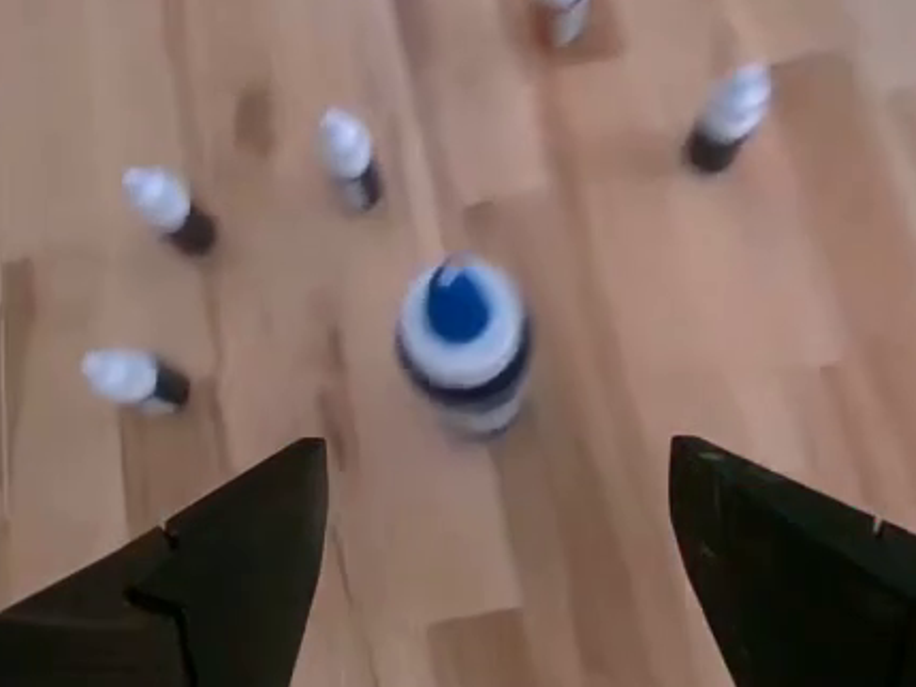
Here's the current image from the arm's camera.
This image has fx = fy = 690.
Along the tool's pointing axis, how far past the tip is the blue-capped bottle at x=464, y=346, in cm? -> About 4.6cm
